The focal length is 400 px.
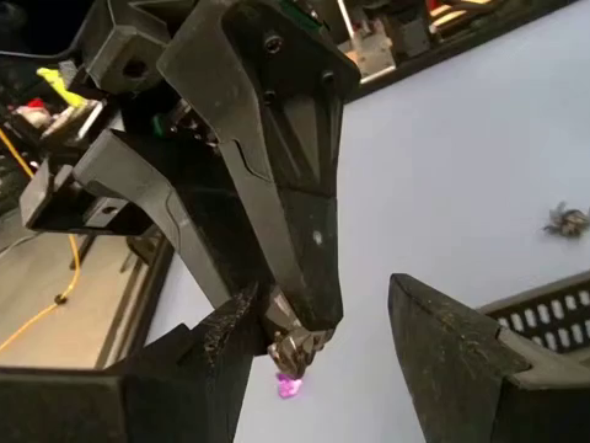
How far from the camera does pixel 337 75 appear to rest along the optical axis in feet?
0.379

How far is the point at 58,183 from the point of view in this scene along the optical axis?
0.455ft

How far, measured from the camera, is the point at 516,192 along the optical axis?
330 mm

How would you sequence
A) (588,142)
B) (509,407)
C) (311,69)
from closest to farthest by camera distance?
(509,407)
(311,69)
(588,142)

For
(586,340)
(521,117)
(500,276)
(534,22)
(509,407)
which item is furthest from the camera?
(534,22)

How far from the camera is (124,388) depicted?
3.5cm

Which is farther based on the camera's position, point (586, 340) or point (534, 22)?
point (534, 22)

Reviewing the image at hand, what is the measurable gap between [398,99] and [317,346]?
47.0cm

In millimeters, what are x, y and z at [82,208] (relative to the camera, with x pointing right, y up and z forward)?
(-85, 5, 155)

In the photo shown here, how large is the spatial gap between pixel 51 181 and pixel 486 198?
0.320m

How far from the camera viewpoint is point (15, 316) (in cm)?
230.1

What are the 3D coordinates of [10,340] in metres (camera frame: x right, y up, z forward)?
(-1.603, -0.668, 2.145)

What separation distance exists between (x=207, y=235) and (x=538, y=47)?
1.615 ft

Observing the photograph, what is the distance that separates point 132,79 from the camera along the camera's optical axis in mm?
118

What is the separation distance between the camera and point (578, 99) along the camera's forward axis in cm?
37.0

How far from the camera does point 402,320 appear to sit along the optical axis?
9.6 centimetres

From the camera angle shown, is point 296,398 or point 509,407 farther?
point 296,398

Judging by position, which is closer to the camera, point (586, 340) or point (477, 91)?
point (586, 340)

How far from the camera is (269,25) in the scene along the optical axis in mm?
96

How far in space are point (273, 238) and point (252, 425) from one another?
0.250 meters

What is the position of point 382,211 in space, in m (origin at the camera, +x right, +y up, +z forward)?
(0.084, 0.010, 0.388)
